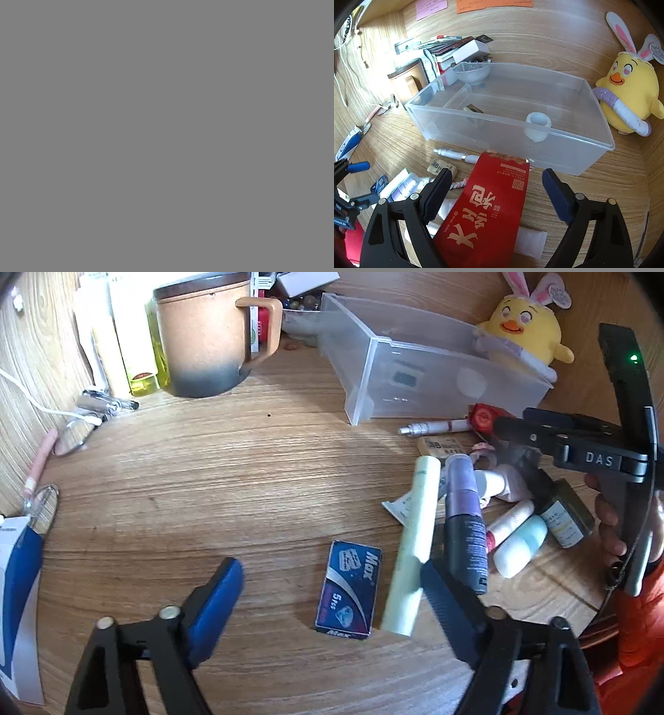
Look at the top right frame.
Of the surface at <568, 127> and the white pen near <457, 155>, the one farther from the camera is the surface at <568, 127>.
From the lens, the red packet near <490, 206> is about 9.3 cm away.
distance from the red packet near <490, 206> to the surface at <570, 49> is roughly 34.9 cm
